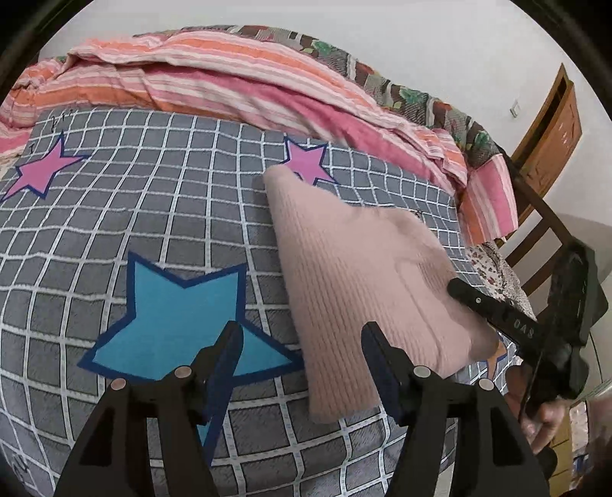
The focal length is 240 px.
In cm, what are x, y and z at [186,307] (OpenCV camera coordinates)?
(-8.7, 3.2, 16.1)

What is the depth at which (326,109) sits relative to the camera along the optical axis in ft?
1.215

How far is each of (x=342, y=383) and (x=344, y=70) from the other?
61.2cm

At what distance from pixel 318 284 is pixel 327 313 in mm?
25

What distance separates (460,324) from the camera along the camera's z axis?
0.582ft

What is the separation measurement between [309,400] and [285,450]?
0.042 m

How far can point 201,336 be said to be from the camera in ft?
0.496

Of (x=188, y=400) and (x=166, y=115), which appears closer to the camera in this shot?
(x=188, y=400)

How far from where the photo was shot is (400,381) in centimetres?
7.1

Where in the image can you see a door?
(555, 126)

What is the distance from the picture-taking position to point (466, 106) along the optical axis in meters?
0.500

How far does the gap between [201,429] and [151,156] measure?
352 millimetres

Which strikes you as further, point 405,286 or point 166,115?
point 166,115

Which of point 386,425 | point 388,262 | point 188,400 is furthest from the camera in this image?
point 388,262

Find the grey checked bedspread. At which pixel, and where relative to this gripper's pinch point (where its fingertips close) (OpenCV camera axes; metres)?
(153, 214), offset (-0.157, -0.089, 0.079)

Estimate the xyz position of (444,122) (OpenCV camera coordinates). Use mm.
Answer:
(403, -406, 487)

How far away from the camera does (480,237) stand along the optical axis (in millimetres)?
489

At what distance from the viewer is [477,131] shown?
18.20 inches

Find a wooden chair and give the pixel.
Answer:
(543, 229)

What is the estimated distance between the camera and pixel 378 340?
9.6 centimetres

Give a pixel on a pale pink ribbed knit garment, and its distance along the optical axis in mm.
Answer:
(356, 268), 190 mm
